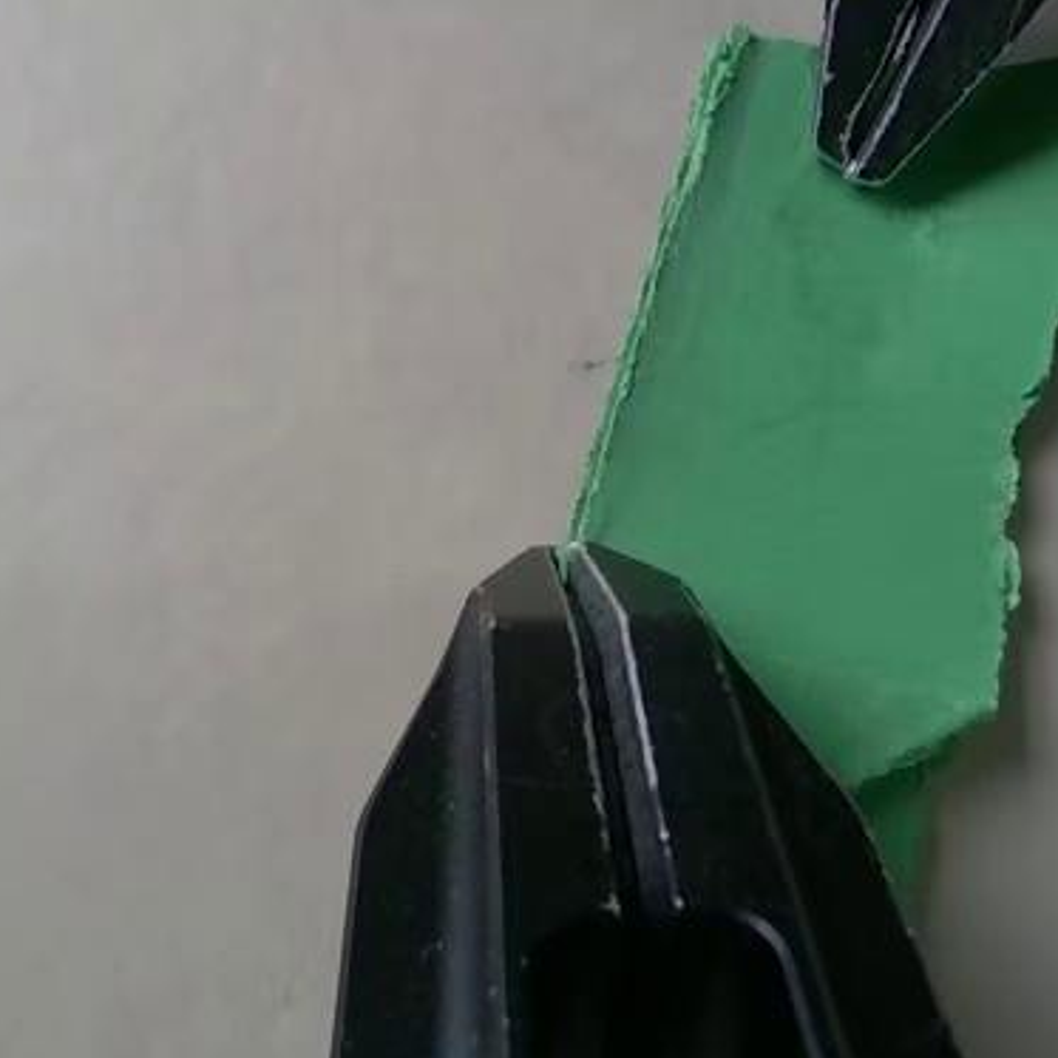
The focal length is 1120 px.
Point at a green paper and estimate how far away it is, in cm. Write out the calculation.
Position in the image: (838, 341)
Edges: (612, 403), (1017, 476)
Span in pixels = √((1017 - 612)² + (476 - 403)²) = 412 px
Physical span ≈ 3.9 cm
Distance = focal length × physical span / span in pixels = 1120 × 3.9 / 412 = 10.6 cm
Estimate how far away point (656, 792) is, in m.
0.063
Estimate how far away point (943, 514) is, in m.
0.105
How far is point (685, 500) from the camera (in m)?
0.109
